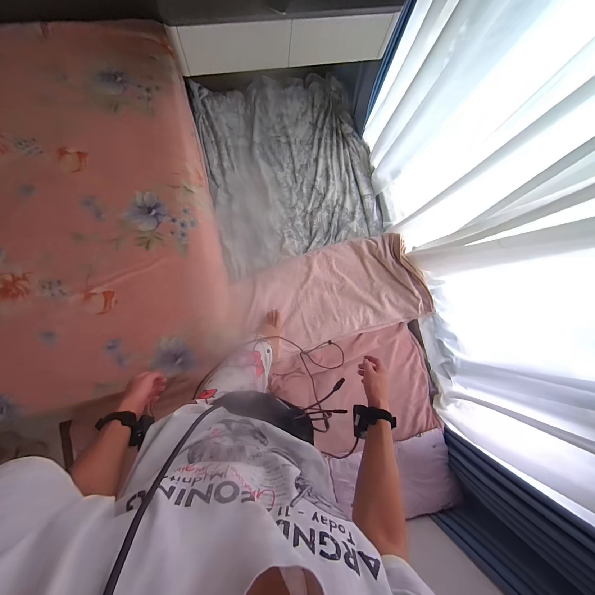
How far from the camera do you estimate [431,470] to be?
138.5 centimetres

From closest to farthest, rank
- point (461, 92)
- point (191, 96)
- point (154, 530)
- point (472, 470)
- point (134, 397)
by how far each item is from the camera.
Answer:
1. point (154, 530)
2. point (134, 397)
3. point (461, 92)
4. point (472, 470)
5. point (191, 96)

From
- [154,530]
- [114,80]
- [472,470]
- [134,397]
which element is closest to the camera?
[154,530]

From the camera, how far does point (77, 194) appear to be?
1.021 m

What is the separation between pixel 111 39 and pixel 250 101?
0.688m

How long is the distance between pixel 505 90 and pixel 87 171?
4.827ft

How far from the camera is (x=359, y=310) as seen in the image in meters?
1.472

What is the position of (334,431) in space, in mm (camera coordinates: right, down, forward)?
(195, 701, 1400)

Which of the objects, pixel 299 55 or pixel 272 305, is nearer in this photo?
pixel 299 55

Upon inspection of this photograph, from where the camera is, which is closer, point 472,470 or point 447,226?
point 447,226

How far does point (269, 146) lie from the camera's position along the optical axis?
1.567 meters

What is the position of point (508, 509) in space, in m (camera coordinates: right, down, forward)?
(0.828, 0.833, 1.049)

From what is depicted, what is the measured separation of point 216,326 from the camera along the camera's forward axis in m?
1.020

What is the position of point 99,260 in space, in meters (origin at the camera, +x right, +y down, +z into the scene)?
(-0.733, -0.138, 0.991)

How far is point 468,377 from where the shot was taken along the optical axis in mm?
1409

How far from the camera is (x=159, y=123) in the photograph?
1.078 metres

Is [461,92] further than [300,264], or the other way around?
[300,264]

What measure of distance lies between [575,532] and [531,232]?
0.926 metres

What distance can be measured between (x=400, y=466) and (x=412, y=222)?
1308mm

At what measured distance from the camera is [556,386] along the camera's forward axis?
103.0 cm

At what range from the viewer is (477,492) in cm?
121.8

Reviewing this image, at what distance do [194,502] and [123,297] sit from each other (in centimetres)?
92.7

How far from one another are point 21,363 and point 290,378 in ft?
3.430
